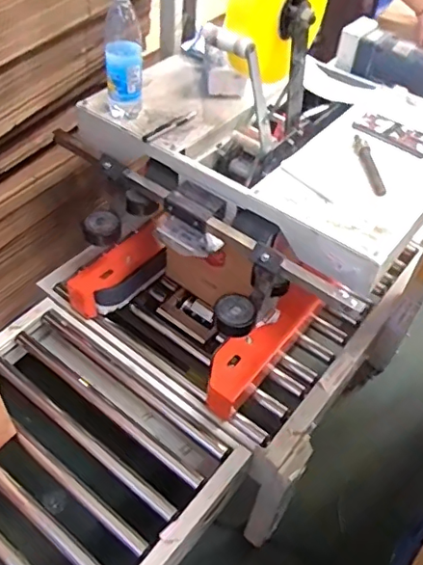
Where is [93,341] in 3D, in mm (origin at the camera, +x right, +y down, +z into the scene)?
(-270, 136, 1239)

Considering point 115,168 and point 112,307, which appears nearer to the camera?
point 115,168

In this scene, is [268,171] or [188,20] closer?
[268,171]

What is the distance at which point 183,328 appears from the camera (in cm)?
126.8

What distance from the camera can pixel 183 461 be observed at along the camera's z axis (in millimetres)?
1157

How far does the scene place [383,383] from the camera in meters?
1.76

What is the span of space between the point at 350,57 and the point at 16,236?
928 millimetres

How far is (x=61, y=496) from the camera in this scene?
4.774 ft

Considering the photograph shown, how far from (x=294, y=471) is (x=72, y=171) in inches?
35.96

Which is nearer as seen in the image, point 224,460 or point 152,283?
point 224,460

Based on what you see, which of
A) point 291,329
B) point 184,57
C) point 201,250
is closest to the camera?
point 201,250

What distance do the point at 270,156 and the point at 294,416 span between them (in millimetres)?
512

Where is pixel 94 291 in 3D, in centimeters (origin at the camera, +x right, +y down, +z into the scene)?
(-25.5, 2.0, 117.8)

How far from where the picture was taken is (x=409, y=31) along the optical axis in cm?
187.4

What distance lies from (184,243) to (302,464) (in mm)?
493

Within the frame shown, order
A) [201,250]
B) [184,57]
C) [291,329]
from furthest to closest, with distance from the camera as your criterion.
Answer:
[184,57], [291,329], [201,250]

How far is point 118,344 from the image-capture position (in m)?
1.25

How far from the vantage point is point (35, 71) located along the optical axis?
1045mm

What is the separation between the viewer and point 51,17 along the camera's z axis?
984mm

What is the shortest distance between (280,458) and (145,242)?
54.9cm

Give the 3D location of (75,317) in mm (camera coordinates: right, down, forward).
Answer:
(-303, 78, 1202)

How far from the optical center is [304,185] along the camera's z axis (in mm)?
950

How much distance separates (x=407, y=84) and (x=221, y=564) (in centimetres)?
122.8
